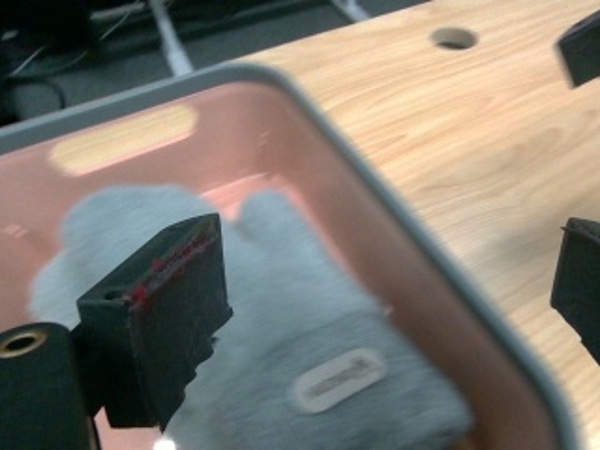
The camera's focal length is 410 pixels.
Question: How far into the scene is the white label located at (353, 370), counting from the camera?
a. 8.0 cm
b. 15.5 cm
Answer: b

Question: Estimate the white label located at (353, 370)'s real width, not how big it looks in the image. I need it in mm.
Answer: 15 mm

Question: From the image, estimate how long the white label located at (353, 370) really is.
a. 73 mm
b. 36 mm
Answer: b

